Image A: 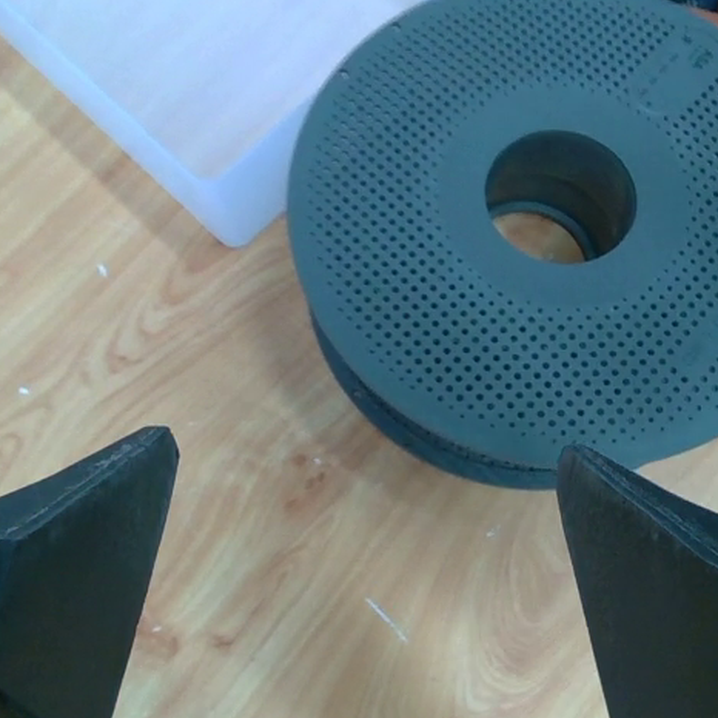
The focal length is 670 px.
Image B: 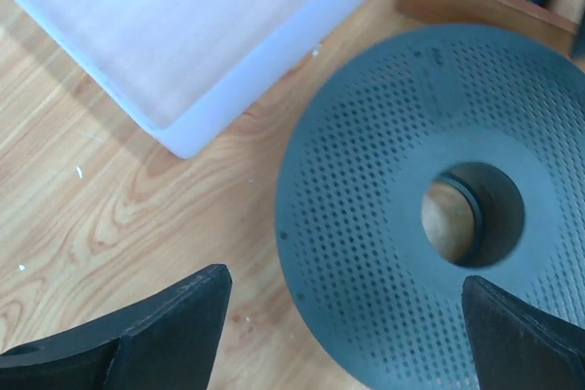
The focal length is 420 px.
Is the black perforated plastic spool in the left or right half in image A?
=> right
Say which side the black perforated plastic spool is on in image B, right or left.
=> right
